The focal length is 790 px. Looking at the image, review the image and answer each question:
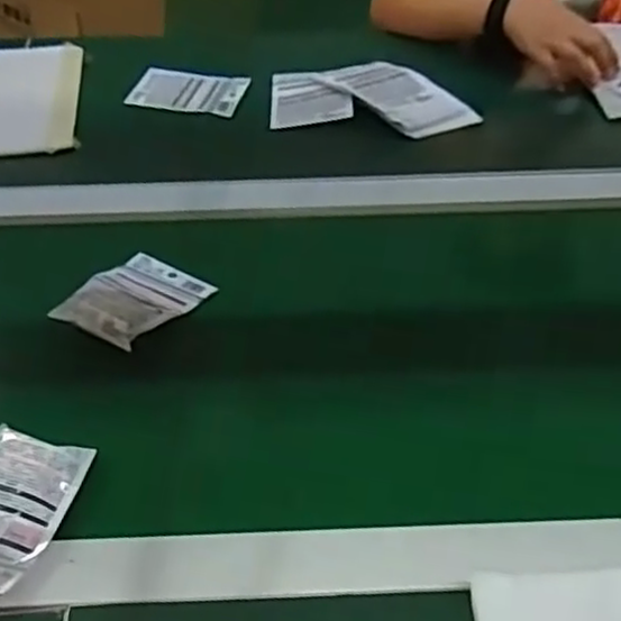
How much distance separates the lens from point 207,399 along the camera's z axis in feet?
2.878

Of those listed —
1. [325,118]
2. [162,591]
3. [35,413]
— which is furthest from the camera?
[325,118]

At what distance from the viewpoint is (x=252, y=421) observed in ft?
2.882

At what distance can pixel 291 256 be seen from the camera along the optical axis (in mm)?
908

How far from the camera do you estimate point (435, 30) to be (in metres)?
1.147

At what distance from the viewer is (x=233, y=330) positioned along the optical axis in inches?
35.15

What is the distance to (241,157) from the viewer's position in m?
0.949

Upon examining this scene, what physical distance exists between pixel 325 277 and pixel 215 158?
193mm

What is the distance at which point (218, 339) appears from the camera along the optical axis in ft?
2.913

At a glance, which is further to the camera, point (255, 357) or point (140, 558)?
point (255, 357)

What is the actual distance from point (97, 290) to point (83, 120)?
1.082ft

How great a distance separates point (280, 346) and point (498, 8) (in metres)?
0.524

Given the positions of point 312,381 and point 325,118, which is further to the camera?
point 325,118

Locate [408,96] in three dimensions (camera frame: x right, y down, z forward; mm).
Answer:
(111, -248, 989)

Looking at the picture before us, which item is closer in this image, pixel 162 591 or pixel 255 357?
pixel 162 591

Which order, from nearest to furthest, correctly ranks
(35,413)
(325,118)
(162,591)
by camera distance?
(162,591) < (35,413) < (325,118)

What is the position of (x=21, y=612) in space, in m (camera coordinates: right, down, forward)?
(-0.186, 0.194, 0.476)

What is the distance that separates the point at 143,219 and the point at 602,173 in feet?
1.753

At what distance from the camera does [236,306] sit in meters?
0.898

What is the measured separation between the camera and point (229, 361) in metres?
0.888

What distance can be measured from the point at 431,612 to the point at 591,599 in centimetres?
11.0

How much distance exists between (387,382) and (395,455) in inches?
3.21

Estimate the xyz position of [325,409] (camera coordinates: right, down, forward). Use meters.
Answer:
(0.015, 0.113, 0.886)
